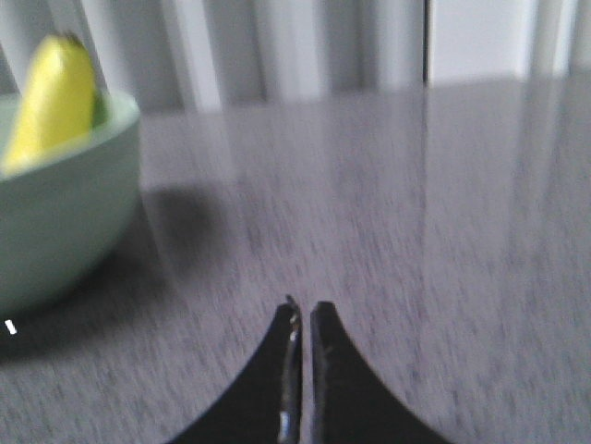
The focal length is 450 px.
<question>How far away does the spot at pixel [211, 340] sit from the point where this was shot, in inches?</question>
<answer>Depth: 8.5 in.</answer>
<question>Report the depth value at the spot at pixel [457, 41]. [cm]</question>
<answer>Roughly 59.1 cm from the viewpoint.</answer>
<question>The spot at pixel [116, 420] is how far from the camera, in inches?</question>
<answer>7.2 in or so.</answer>
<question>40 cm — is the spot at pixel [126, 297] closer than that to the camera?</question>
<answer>Yes.</answer>
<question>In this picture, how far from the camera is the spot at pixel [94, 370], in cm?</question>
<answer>About 20.8 cm.</answer>
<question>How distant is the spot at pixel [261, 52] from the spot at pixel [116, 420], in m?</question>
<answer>approx 0.551 m</answer>
